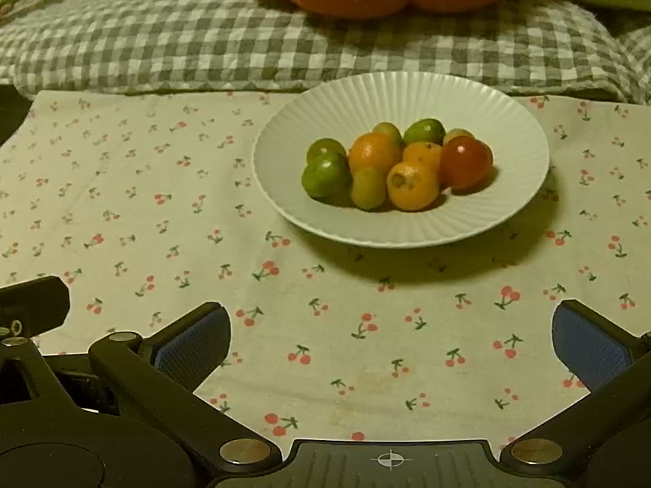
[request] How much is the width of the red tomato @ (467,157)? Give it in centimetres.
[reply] around 3.5 cm
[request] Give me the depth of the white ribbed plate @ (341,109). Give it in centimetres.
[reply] around 41.0 cm
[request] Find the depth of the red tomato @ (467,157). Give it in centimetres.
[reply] around 32.8 cm
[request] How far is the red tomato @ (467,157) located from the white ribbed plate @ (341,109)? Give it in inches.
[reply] around 5.2 in
